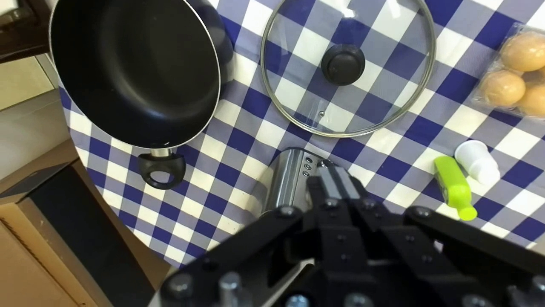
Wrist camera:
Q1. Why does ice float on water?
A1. Ice floats because it is less dense than liquid water.

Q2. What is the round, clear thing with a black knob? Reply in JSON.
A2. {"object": "glass lid"}

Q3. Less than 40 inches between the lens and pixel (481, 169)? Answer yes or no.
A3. Yes.

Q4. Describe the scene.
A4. A table with a blue-and-white checkered cloth is seen from above, holding a black pan, a glass lid and some brown eggs in clear packaging. A small bright green item and a white one lie on the right. A dark gripper reaches in from the bottom, partly covering a shiny silver object.

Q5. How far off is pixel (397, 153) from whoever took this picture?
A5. 21 inches.

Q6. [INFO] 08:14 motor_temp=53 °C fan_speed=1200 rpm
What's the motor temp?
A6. 53 °C

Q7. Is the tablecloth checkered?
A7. Yes, it is.

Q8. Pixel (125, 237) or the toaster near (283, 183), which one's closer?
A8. The toaster near (283, 183).

